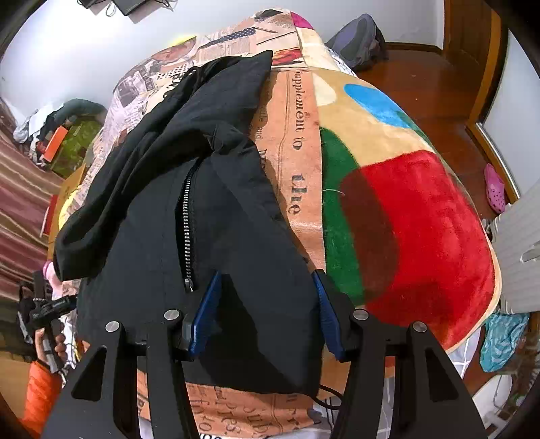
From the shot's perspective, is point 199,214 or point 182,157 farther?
point 182,157

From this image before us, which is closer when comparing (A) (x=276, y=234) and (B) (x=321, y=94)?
(A) (x=276, y=234)

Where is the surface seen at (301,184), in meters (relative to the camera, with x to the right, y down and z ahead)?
(0.026, -0.028, 0.143)

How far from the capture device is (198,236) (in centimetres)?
13.3

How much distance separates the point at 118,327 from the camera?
0.06 metres

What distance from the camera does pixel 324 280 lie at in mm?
101

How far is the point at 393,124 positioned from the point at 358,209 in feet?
0.38

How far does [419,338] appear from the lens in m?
0.05

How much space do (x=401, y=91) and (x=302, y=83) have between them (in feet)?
3.68

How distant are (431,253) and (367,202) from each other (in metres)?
0.06

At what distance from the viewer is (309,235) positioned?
0.420 ft

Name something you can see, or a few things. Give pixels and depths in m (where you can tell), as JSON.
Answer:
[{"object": "metal zipper", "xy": [185, 223]}, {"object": "pink clog", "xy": [495, 192]}, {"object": "grey bag", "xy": [360, 40]}, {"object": "plush printed blanket", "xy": [422, 215], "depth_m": 0.112}]

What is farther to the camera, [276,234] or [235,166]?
[235,166]

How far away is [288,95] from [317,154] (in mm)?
107

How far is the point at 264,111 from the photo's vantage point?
0.20 m

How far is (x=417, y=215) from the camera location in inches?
4.47

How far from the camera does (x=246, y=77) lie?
8.05 inches

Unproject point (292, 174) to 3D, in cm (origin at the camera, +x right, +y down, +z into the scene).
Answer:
(2.0, -3.6, 14.8)
